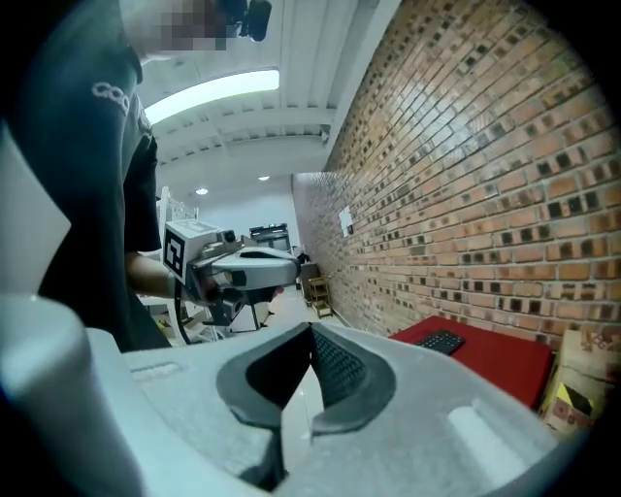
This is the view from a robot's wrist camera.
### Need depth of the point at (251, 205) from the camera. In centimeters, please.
It's roughly 512.3 cm from the lens.

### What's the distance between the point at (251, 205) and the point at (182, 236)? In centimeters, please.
They're about 562.5 cm apart.

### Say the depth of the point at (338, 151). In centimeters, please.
I'd estimate 150.0 cm.

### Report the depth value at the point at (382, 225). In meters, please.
Approximately 1.039 m.

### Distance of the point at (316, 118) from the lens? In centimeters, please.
Maybe 139.6 cm.

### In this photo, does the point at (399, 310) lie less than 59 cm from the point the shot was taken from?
no

